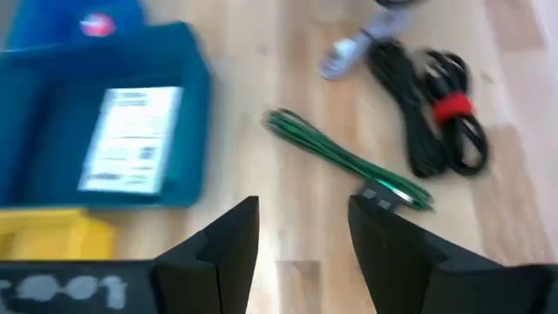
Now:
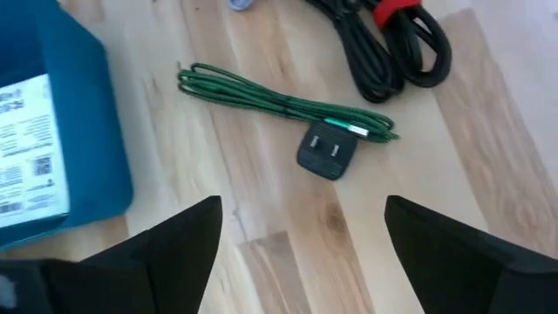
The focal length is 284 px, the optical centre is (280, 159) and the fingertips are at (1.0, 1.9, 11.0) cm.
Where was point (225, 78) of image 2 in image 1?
[304, 126]
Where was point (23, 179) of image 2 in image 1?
[128, 158]
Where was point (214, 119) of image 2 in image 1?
[285, 155]
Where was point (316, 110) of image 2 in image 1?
[371, 170]
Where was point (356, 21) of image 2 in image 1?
[418, 112]
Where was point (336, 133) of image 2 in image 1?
[383, 193]
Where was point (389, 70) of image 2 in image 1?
[437, 155]
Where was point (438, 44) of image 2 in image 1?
[482, 145]
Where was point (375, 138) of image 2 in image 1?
[415, 205]
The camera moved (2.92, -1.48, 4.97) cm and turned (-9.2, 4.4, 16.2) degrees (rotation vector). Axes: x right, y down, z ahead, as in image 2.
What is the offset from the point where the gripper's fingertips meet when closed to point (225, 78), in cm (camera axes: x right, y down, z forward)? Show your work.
Same point in image 1: (304, 126)
Lens distortion: small
Without the rotation = (304, 126) rotated by (9.2, -4.4, -16.2) degrees = (266, 77)
Shift in x = 266 - 225 = 41 px
Pixels from centre = 266 - 280 = -14 px
Depth = (focal length * move right - pixels from centre * move ahead) / shift = (284 * 2.92 - (-14) * 4.97) / 41 = (829.28 - (-69.58)) / 41 = 898.86 / 41 = 21.9 cm
Right of the camera = (x - centre x) * depth / focal length = (225 - 280) * 21.9 / 284 = -4.2 cm
Down from the camera = (y - centre y) * depth / focal length = (78 - 159) * 21.9 / 284 = -6.2 cm
Offset = (right, down, depth) - fingertips = (-4.2, -6.2, 21.9) - (1.0, 1.9, 11.0) = (-5.2, -8.1, 10.9) cm
Is that point where the fingertips would close? no
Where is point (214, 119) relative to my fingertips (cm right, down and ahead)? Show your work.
Same point in image 1: (285, 155)
Lens distortion: small
Without the rotation = (285, 155) rotated by (9.2, -4.4, -16.2) degrees = (255, 111)
Shift in x = 255 - 214 = 41 px
Pixels from centre = 255 - 280 = -25 px
Depth = (focal length * move right - pixels from centre * move ahead) / shift = (284 * 2.92 - (-25) * 4.97) / 41 = (829.28 - (-124.25)) / 41 = 953.53 / 41 = 23.3 cm
Right of the camera = (x - centre x) * depth / focal length = (214 - 280) * 23.3 / 284 = -5.4 cm
Down from the camera = (y - centre y) * depth / focal length = (119 - 159) * 23.3 / 284 = -3.3 cm
Offset = (right, down, depth) - fingertips = (-5.4, -3.3, 23.3) - (1.0, 1.9, 11.0) = (-6.4, -5.2, 12.3) cm
Is that point where the fingertips would close? no
